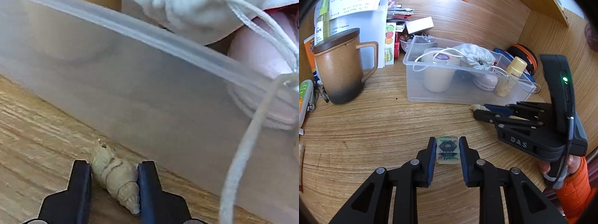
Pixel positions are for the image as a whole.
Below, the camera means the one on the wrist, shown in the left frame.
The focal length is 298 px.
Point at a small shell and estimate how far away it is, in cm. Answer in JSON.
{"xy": [115, 182], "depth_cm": 11.6}
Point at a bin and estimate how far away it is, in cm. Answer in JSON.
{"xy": [163, 96], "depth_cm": 8.9}
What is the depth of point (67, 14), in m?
0.085
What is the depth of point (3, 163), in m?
0.134
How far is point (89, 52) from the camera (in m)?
0.095
